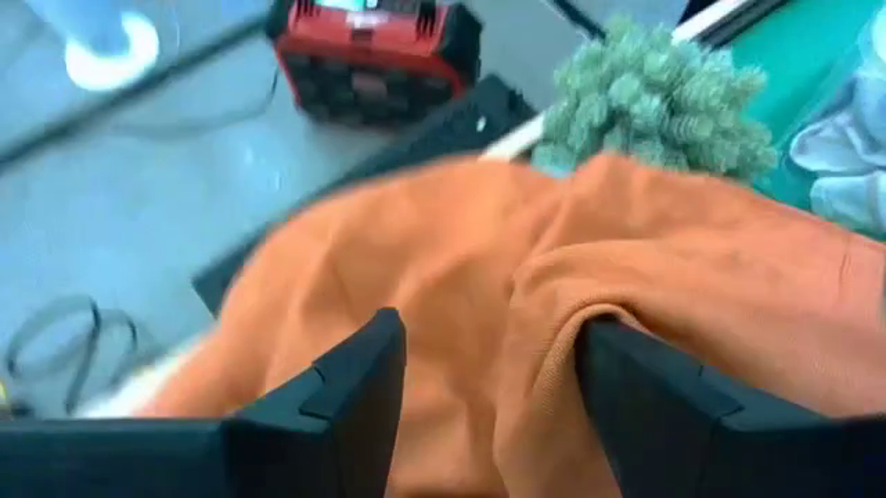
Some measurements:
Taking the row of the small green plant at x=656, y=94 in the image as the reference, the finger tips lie below it.
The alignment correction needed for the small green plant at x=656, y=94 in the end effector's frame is 108 mm right and 54 mm up.
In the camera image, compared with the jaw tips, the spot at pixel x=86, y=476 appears lower.
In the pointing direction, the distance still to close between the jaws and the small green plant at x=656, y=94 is 172 mm.
